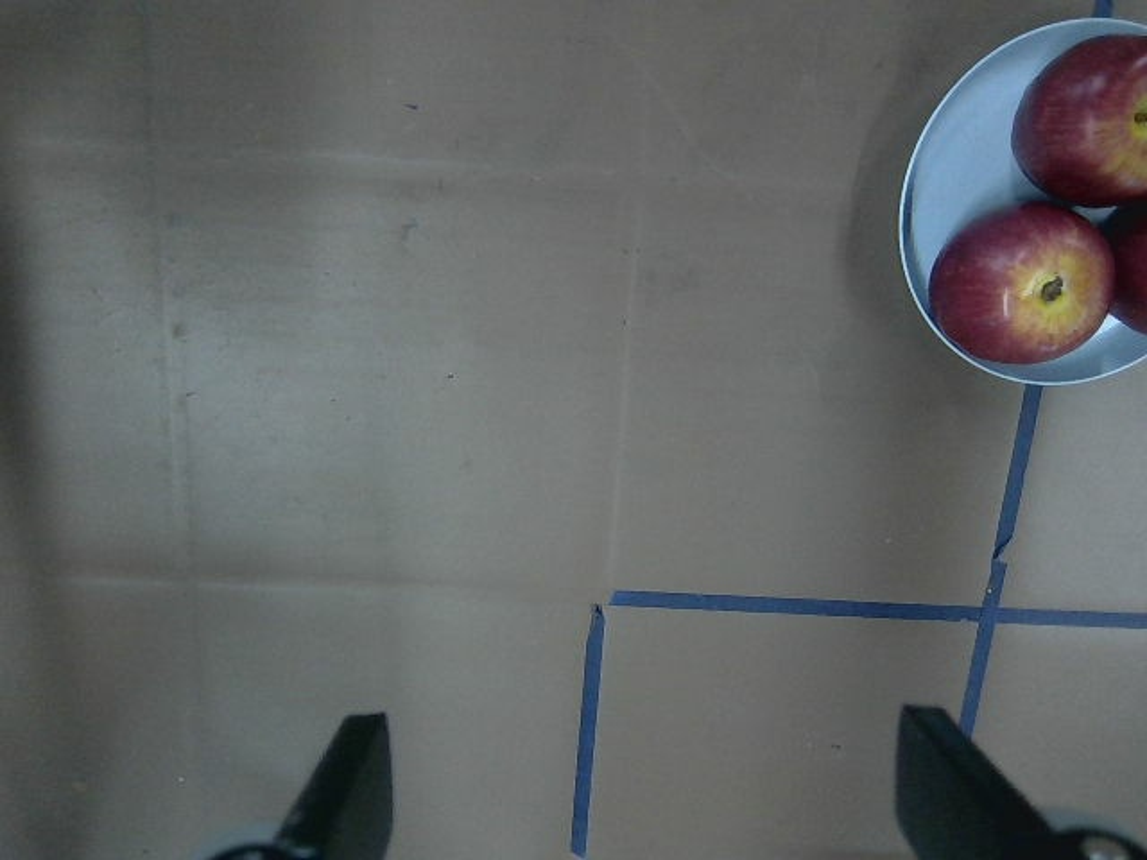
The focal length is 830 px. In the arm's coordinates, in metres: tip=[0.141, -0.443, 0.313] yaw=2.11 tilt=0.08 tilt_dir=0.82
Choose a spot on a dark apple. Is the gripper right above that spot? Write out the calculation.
Dark apple: at (1022, 285)
Going straight down, the gripper lands at: (590, 435)
Error right in the image ≈ 0.199 m
Error up in the image ≈ 0.080 m
Image right, in the arm's axes = (cos(yaw), sin(yaw)) = (cos(2.11), sin(2.11)) = (-0.513, 0.858)
Image up, in the arm's axes = (-sin(yaw), cos(yaw)) = (-0.858, -0.513)
Move = error right × image right + error up × image up = 0.199 × (-0.513, 0.858) + 0.080 × (-0.858, -0.513) = (-0.171, 0.130) m
New position = tip + move = (0.141, -0.443) + (-0.171, 0.130) = (-0.030, -0.313) m
Distance to move = √((-0.171)² + 0.130²) = 0.215 m
Lined up (within 0.02 m)? 0.215 ≥ 0.02, so no
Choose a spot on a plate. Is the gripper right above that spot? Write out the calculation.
Plate: at (965, 174)
Going straight down, the gripper lands at: (590, 435)
Error right in the image ≈ 0.197 m
Error up in the image ≈ 0.138 m
Image right, in the arm's axes = (cos(yaw), sin(yaw)) = (cos(2.11), sin(2.11)) = (-0.513, 0.858)
Image up, in the arm's axes = (-sin(yaw), cos(yaw)) = (-0.858, -0.513)
Move = error right × image right + error up × image up = 0.197 × (-0.513, 0.858) + 0.138 × (-0.858, -0.513) = (-0.219, 0.098) m
New position = tip + move = (0.141, -0.443) + (-0.219, 0.098) = (-0.078, -0.345) m
Distance to move = √((-0.219)² + 0.098²) = 0.240 m
Lined up (within 0.02 m)? 0.240 ≥ 0.02, so no
